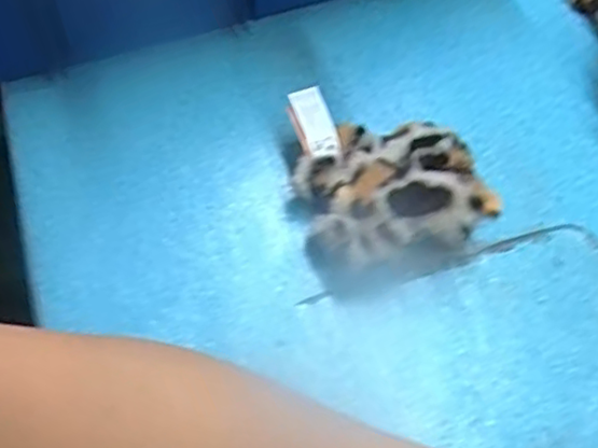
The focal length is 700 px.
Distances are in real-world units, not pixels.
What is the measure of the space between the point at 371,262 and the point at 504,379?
93mm

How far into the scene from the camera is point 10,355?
0.237 meters

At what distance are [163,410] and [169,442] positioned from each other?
0.010m

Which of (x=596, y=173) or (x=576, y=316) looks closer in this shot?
(x=576, y=316)

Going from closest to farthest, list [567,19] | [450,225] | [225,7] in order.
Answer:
[450,225] < [225,7] < [567,19]

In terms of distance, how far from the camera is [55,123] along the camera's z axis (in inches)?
17.27

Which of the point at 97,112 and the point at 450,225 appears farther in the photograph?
the point at 97,112

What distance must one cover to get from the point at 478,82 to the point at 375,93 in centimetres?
7.5

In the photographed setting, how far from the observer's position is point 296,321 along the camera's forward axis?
0.375 m

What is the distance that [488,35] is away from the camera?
51.0 centimetres

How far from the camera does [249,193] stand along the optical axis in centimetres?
42.1

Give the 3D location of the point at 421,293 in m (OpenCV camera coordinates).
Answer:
(0.068, 0.039, 0.386)

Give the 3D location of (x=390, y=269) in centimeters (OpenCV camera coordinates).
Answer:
(5.0, 2.5, 38.2)

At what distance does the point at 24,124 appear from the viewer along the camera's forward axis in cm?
43.7

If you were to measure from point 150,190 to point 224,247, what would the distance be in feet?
0.196

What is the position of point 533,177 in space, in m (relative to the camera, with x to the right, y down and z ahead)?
(0.149, -0.030, 0.439)

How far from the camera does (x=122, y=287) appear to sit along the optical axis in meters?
0.380

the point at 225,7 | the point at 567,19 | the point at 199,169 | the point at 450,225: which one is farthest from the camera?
the point at 567,19

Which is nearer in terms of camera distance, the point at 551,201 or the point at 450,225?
the point at 450,225

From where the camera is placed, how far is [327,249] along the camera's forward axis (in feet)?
1.258

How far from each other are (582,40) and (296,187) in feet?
0.886

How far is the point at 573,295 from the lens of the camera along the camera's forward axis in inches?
15.49

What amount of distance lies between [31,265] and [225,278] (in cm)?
10.6
